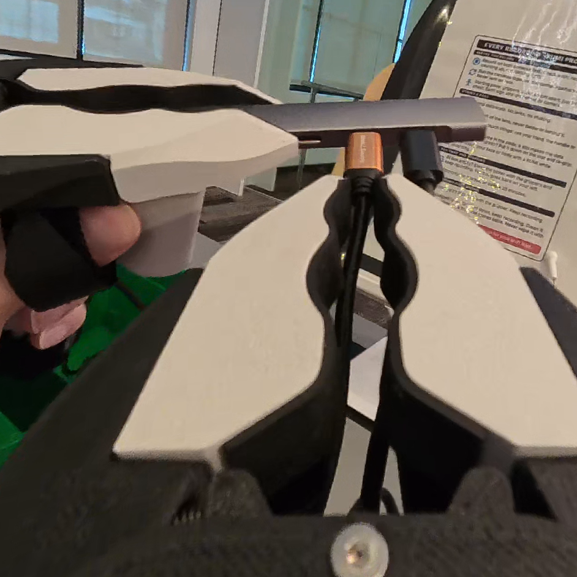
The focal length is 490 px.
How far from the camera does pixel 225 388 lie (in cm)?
7.7

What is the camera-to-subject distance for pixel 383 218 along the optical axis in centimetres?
12.0

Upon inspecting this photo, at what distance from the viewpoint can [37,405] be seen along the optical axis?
42.1cm

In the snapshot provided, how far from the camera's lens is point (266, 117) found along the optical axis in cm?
15.8

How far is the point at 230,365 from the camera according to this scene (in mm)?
81

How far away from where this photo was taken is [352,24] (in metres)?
4.54

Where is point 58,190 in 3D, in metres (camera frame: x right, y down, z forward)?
(-0.059, -0.028, 0.138)

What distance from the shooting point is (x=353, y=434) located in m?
0.48

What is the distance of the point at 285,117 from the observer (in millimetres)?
159

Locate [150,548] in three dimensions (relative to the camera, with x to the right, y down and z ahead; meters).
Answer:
(-0.013, 0.026, 0.059)

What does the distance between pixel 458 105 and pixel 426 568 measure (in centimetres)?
14.5

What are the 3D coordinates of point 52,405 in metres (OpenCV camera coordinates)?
(-0.032, 0.015, 0.080)

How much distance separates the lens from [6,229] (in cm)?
14.9
